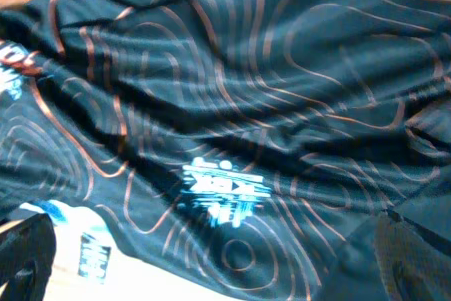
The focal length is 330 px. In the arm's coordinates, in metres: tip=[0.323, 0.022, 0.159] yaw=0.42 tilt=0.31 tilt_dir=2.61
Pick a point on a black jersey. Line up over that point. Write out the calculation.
Black jersey: at (235, 92)
Going straight down, the gripper lands at: (250, 126)
Gap right in the picture ≈ -0.012 m
Gap up in the picture ≈ 0.026 m
Picture right, in the arm's axes = (cos(yaw), sin(yaw)) = (cos(0.42), sin(0.42)) = (0.913, 0.408)
Picture up, in the arm's axes = (-sin(yaw), cos(yaw)) = (-0.408, 0.913)
Move = gap right × picture right + gap up × picture up = -0.012 × (0.913, 0.408) + 0.026 × (-0.408, 0.913) = (-0.022, 0.019) m
Target = tip + move = (0.323, 0.022) + (-0.022, 0.019) = (0.301, 0.041) m
Distance to move = √((-0.022)² + 0.019²) = 0.029 m
Lined up before moving (within 0.02 m)? 0.029 ≥ 0.02, so no
